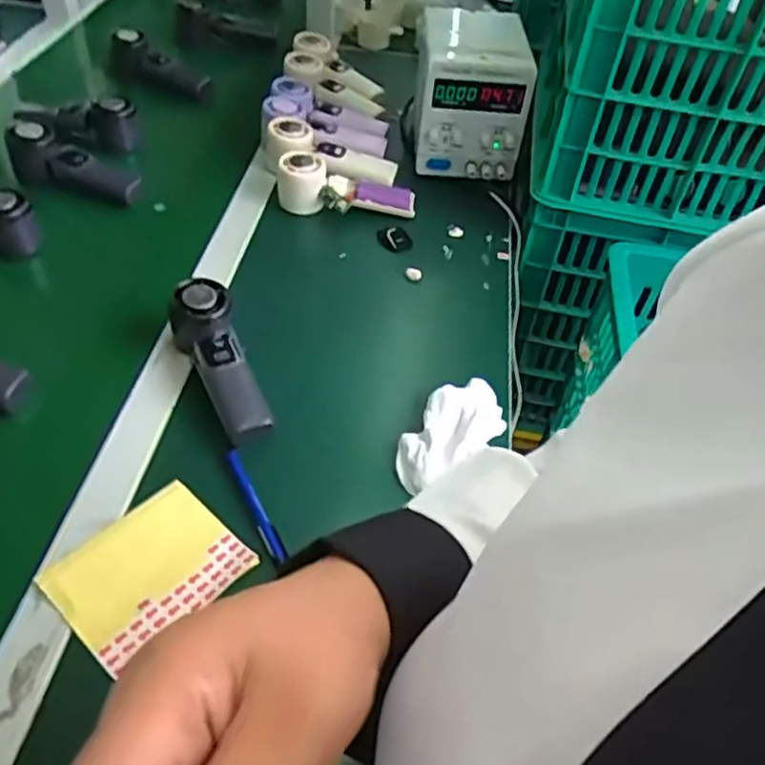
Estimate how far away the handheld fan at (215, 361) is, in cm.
58.9
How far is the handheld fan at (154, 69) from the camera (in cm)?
98.6
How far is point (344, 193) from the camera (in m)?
0.769
